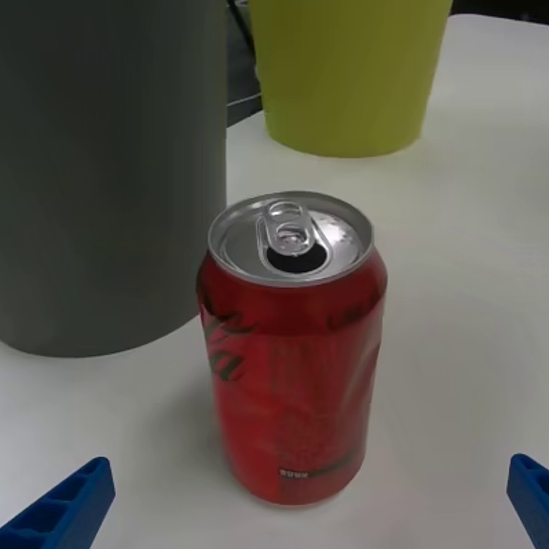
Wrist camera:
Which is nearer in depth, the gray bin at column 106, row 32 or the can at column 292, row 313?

can

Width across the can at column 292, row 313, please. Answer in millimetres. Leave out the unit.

61

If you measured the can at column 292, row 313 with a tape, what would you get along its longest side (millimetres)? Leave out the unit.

128

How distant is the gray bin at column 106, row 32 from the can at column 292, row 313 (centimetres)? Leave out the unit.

13

